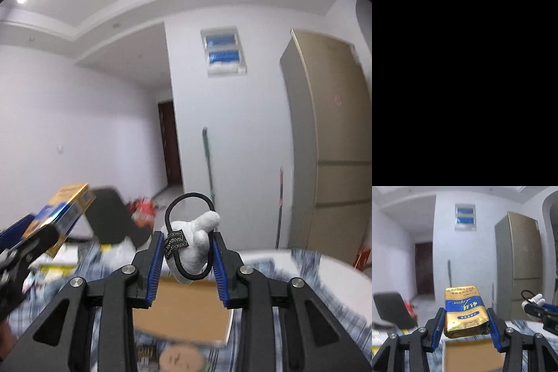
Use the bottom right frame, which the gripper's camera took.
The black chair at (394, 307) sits 0.79 meters from the camera.
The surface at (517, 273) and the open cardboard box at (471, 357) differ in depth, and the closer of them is the open cardboard box at (471, 357).
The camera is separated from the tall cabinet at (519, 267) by 1.06 meters.
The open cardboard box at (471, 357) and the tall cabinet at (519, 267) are 1.05 meters apart.
